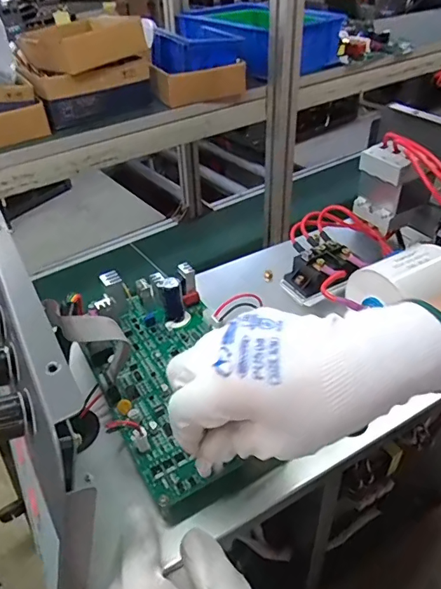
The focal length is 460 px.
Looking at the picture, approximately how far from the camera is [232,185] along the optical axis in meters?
1.487

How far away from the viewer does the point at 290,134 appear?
0.857 metres

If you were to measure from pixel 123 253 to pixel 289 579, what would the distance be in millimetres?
805

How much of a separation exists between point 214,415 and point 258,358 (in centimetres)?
3.8

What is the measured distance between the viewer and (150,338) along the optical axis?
40.4 centimetres

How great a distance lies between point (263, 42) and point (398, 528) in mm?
789

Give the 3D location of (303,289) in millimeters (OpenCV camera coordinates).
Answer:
(85, -6, 469)

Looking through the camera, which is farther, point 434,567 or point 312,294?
point 434,567

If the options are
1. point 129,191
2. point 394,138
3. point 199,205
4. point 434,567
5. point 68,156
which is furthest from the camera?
point 129,191

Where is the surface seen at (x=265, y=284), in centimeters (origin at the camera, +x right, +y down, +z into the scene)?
(4.9, -1.1, 49.9)

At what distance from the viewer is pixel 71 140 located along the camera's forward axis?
0.670 meters

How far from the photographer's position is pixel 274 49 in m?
0.775

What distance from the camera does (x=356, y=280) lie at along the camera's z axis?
402mm

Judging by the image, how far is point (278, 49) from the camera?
0.768m

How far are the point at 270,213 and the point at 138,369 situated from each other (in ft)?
2.182

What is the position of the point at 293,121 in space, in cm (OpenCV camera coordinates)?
(13.4, -31.7, 84.2)

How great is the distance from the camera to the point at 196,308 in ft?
1.422

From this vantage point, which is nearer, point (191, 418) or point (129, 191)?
point (191, 418)

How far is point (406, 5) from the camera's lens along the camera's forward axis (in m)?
1.778

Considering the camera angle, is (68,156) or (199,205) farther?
(199,205)

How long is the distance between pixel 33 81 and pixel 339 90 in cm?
57.7

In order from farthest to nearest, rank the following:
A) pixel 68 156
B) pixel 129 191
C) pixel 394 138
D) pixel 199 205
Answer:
pixel 129 191 > pixel 199 205 > pixel 68 156 > pixel 394 138

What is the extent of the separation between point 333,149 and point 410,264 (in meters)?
1.465
